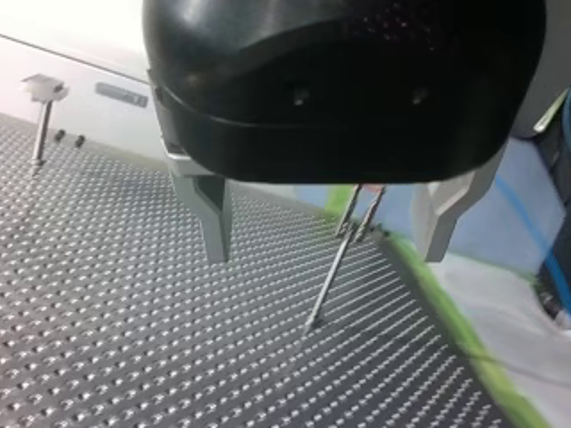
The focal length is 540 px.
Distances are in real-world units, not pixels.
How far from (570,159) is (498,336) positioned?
78.7 centimetres

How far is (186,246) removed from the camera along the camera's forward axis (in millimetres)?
637

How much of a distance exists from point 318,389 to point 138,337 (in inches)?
6.35

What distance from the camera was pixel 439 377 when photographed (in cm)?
56.6

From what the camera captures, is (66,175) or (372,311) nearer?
(372,311)

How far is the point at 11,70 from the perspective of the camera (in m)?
1.226

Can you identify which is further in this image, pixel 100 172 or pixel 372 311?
pixel 100 172

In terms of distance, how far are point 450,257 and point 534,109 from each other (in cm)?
67.5

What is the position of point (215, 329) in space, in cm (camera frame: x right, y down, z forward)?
(-6.6, 10.7, 50.2)

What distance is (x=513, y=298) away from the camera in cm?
91.6

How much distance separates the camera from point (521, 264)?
45.19 inches

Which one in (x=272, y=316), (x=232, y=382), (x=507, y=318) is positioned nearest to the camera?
(x=232, y=382)

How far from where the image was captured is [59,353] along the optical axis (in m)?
0.400

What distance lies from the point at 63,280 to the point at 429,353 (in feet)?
1.289

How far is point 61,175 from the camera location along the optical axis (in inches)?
27.51

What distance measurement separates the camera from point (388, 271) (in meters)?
0.792

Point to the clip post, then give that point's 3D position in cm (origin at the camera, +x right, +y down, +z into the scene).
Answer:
(336,268), at (5.2, 5.6, 55.6)

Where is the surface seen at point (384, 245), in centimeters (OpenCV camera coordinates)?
(16.4, 5.2, 90.0)
